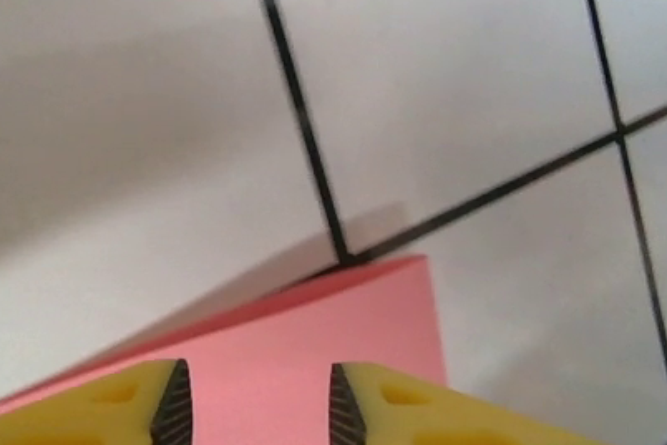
Viewed through the wrist-mounted camera, the black grid lines seen at [292, 78] are displaced vertically from the gripper's boresight by 2 cm up.
Moving straight along its axis, the tool tip reaches the level of the black grid lines seen at [292, 78] after 7 cm.
